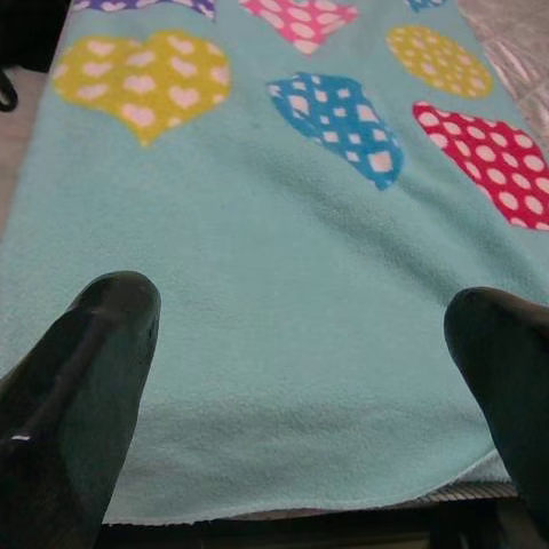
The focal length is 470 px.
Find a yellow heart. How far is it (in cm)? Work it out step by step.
Pixel: (158, 82)
Edges: (59, 95), (229, 81)
Apparent span = sqrt((229 - 59)^2 + (95 - 81)^2) = 171 px
Physical span: about 12.1 cm
Distance = focal length * physical span / apparent span = 470 * 12.1 / 171 = 33.3 cm
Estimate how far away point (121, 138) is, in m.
0.291
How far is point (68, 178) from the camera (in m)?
0.262
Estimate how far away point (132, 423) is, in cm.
8.7
